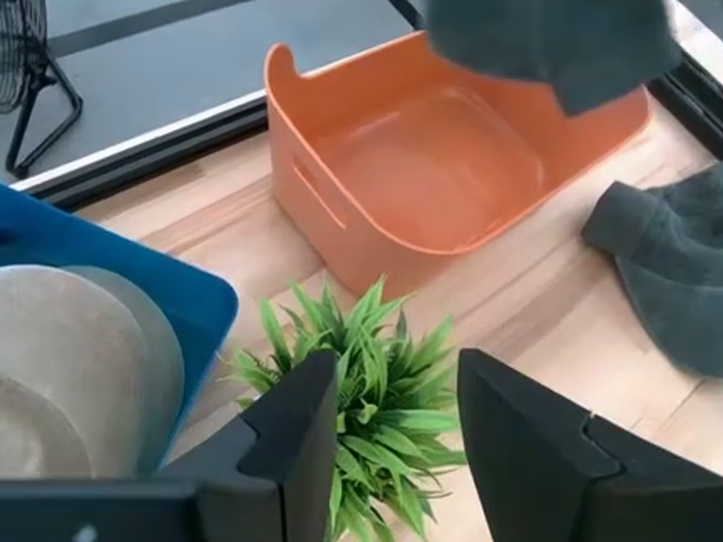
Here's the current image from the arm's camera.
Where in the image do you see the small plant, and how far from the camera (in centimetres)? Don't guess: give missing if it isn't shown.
[355, 393], 25 cm
